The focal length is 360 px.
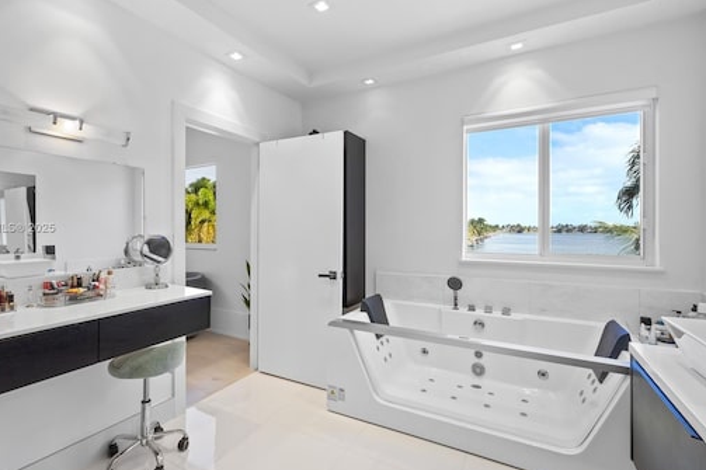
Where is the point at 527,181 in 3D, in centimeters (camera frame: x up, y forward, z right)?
(45, 314, 143)

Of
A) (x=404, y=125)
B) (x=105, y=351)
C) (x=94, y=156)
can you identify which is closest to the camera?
(x=105, y=351)

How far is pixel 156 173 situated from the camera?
94.6 inches

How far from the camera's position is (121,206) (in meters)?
2.23

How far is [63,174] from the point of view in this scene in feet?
6.35

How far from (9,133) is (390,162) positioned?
275cm

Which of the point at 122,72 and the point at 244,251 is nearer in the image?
the point at 122,72

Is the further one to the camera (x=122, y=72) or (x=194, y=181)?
(x=194, y=181)

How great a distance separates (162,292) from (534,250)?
9.23 feet

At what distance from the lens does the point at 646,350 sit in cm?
173

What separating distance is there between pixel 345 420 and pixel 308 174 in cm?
197

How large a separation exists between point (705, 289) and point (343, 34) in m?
3.04

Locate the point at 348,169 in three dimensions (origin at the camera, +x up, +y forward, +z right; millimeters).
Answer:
(580, 3178, -50)

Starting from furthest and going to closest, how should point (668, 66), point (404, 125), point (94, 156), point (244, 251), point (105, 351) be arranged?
point (244, 251) > point (404, 125) > point (668, 66) > point (94, 156) > point (105, 351)

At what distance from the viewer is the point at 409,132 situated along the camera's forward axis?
3410 mm

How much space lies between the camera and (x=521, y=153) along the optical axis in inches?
125

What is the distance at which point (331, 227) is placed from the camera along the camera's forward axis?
312 centimetres

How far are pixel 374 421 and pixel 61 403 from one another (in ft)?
6.19

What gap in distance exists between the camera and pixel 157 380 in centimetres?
242

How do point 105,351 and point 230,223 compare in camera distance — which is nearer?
point 105,351

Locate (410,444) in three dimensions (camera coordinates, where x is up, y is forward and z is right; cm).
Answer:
(-131, 235, 35)

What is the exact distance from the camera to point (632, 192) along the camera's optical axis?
284 centimetres

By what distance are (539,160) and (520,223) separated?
531 mm
